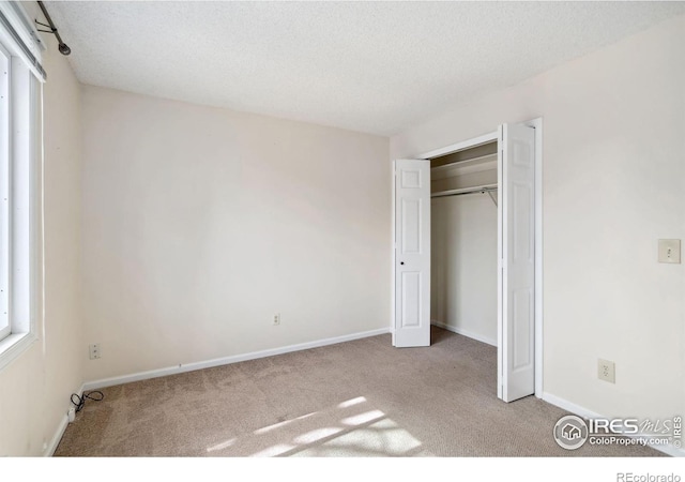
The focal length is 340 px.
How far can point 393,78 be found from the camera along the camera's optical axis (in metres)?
2.69

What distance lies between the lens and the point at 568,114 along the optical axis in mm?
2408

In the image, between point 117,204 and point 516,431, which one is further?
point 117,204

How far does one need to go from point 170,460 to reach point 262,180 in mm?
2891

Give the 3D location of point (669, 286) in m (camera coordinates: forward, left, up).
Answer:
(1.94, -1.89, -0.26)

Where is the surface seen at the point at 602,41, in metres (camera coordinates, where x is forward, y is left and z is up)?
(2.14, -1.66, 1.27)

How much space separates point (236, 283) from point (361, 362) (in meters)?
1.48

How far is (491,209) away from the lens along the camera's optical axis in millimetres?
3836

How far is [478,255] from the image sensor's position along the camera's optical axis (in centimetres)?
401

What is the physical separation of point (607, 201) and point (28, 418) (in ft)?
11.5

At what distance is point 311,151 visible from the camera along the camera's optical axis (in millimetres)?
3781

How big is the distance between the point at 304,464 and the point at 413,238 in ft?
10.4

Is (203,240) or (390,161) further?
(390,161)

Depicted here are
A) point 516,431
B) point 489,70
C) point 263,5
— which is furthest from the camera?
point 489,70

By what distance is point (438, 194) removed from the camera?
4.27 metres

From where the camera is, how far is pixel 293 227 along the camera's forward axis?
12.0 feet

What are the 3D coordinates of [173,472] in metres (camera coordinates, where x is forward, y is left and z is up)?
(0.86, 0.43, -0.59)

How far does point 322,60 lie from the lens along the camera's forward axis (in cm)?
239

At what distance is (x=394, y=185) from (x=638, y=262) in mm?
2235

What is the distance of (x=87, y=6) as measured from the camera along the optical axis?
185cm

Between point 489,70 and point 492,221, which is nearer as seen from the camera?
point 489,70

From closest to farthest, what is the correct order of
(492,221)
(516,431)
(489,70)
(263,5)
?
(263,5)
(516,431)
(489,70)
(492,221)

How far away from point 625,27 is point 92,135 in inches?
151
